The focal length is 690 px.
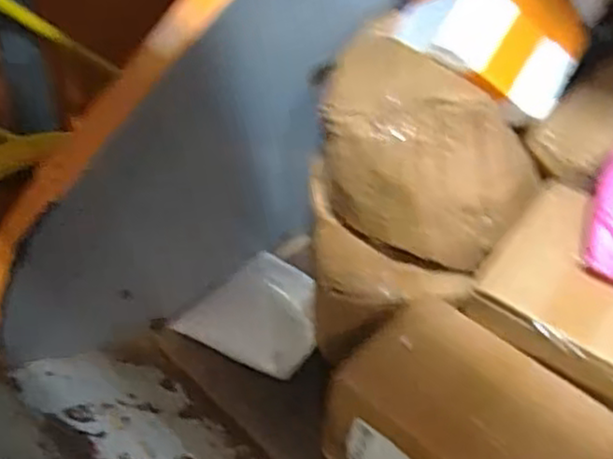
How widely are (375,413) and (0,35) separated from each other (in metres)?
1.199

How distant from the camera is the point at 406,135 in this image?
580mm

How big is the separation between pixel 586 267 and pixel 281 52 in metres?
0.312

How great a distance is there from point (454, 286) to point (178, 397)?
0.927ft

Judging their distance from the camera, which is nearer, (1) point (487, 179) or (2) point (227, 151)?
(1) point (487, 179)

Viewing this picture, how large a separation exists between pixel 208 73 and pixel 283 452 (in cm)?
35.9

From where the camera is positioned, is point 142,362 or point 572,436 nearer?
point 572,436

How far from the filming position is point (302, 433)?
2.177ft

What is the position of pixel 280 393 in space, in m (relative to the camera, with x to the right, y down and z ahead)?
(-0.026, 0.165, 0.685)

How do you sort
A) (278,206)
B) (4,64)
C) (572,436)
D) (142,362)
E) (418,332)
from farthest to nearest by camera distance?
(4,64) → (278,206) → (142,362) → (418,332) → (572,436)

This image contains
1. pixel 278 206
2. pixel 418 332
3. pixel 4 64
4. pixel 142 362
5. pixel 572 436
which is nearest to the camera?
pixel 572 436

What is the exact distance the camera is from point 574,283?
0.565 m

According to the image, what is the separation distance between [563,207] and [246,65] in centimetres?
29.0

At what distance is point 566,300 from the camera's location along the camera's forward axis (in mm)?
565

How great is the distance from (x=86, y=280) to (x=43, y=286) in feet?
0.141

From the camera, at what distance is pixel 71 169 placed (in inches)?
20.36

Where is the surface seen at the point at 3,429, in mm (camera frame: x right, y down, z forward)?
(-246, 163, 527)

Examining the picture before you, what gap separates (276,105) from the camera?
26.61 inches

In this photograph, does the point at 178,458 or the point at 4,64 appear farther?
the point at 4,64

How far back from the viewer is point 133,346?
0.666 m

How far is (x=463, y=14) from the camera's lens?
615 mm

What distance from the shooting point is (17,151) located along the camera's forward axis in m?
0.525

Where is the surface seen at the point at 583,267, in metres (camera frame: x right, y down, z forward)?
(0.214, 0.031, 0.564)
